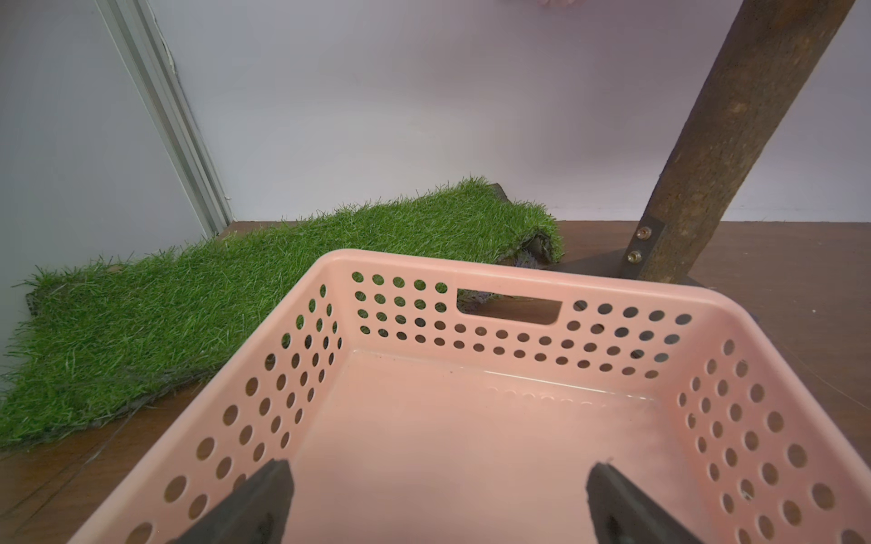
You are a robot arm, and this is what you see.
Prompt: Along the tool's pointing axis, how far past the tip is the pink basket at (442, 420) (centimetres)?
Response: 9.4 centimeters

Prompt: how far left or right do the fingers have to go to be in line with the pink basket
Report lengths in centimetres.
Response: right: 0.6 centimeters

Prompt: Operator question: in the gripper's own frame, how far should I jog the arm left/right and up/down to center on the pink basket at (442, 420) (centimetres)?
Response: right: 0.6 centimeters / down: 9.6 centimeters

